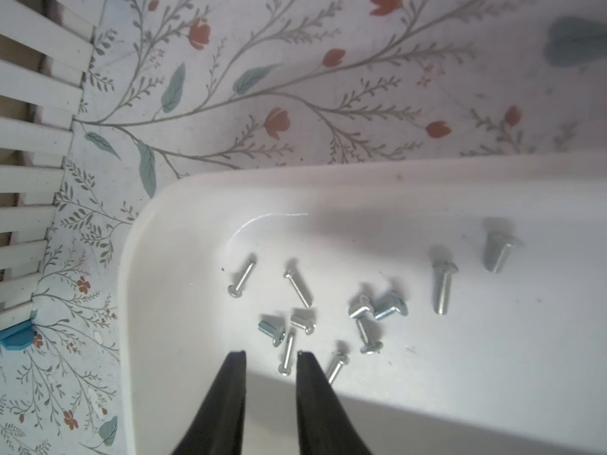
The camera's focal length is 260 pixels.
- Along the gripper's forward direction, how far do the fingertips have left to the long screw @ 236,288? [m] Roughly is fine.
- Roughly 0.06 metres.
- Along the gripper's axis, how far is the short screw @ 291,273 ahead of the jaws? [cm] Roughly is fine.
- Close to 6 centimetres.
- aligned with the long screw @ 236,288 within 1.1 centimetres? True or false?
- false
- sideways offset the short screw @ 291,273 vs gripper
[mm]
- 12 millimetres right, roughly.
